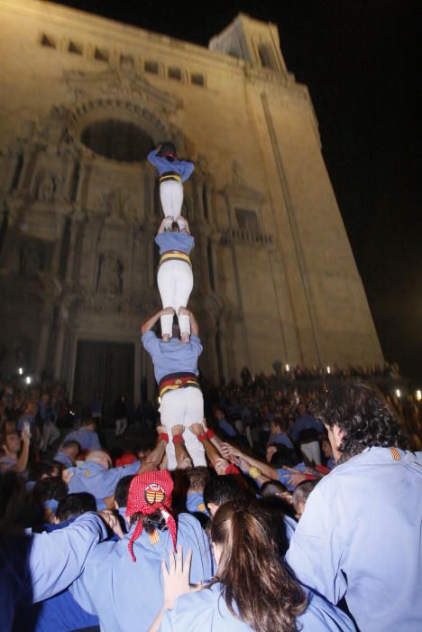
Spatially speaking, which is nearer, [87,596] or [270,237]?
[87,596]

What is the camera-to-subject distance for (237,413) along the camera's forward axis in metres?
11.1

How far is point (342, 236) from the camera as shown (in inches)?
853

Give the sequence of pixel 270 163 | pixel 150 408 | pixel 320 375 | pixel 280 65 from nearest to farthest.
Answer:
pixel 150 408 < pixel 320 375 < pixel 270 163 < pixel 280 65

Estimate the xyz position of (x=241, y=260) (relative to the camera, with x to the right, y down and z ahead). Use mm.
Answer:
(1519, -2788, 18531)

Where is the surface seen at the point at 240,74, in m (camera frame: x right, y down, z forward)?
(2.04, -16.77, 25.62)

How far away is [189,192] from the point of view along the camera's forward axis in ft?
63.8

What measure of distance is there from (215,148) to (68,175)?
888cm

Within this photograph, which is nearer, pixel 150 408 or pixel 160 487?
pixel 160 487

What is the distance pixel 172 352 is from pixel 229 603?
3437 millimetres

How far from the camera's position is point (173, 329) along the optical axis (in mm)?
5957

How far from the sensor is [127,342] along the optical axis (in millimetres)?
15617

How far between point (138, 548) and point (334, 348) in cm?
1707

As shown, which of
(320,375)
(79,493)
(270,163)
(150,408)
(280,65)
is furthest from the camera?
(280,65)

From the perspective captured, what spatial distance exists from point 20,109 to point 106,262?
30.8ft

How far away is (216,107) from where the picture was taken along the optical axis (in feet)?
77.2

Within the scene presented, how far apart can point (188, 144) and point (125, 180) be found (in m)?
4.80

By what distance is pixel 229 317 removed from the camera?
16.9 m

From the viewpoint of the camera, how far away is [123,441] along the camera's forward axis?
404 inches

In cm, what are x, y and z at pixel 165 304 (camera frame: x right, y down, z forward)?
(-68, -17, 552)

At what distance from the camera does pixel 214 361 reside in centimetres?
1592

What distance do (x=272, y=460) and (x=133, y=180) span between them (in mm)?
17496
